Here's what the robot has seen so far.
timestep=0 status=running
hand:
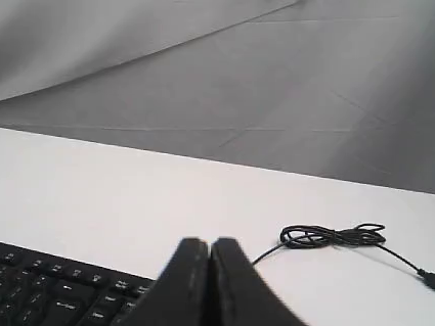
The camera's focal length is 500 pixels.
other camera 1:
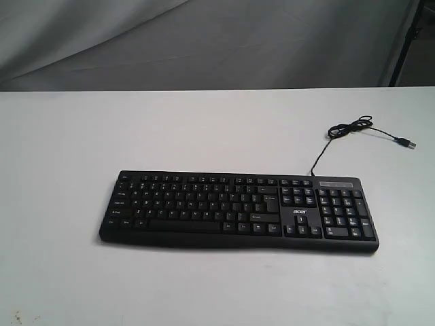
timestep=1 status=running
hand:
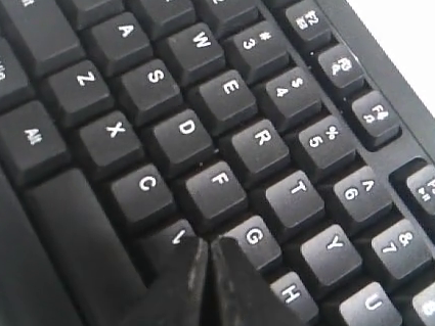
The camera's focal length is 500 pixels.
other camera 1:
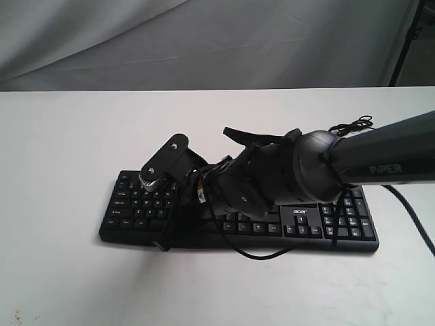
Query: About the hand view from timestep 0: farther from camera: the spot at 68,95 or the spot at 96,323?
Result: The spot at 68,95
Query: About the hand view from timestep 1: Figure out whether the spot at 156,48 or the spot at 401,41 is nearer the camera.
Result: The spot at 156,48
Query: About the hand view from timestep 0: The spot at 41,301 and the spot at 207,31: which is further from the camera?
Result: The spot at 207,31
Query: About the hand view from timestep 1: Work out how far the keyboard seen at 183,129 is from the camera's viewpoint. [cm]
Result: Roughly 15.3 cm
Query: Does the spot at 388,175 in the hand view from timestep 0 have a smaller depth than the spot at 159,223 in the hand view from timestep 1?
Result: No
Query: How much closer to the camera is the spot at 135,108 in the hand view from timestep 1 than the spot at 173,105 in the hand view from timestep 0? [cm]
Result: 105.6 cm
